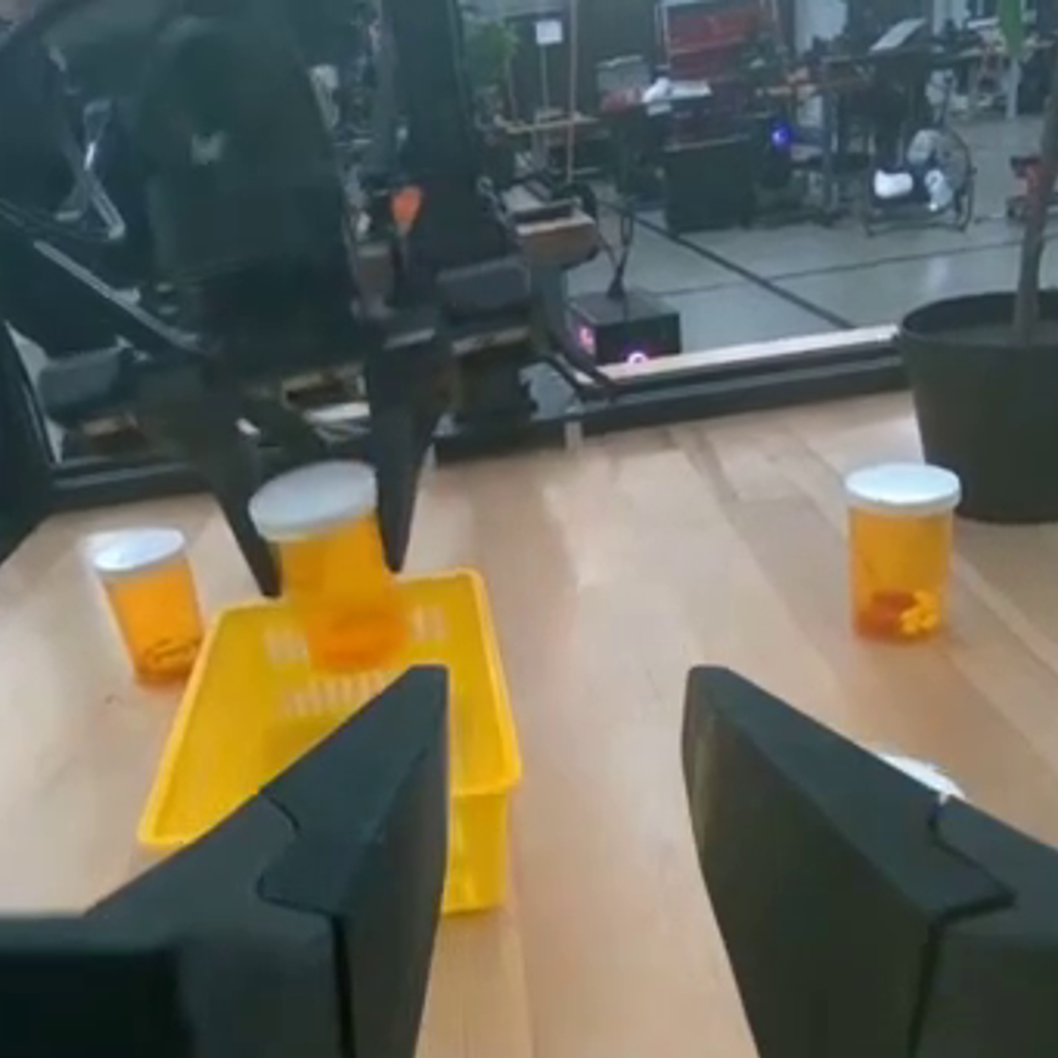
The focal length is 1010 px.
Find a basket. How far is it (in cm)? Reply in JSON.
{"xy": [265, 708], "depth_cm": 40.2}
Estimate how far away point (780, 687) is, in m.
0.42
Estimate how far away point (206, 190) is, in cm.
31.1
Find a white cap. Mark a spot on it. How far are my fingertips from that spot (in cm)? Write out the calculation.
Where the fingertips would meet: pixel (580, 733), depth ≈ 10.9 cm
White cap: pixel (898, 491), depth ≈ 41.9 cm
Ahead = object depth - fingertip depth = 41.9 - 10.9 = 31.0 cm
Right of the fingertips ≈ 16.3 cm
Down from the fingertips ≈ -4.8 cm
Distance = sqrt(ahead^2 + right^2 + down^2) = sqrt(31.0^2 + 16.3^2 + (-4.8)^2) = 35.4 cm
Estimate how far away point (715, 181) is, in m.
4.19
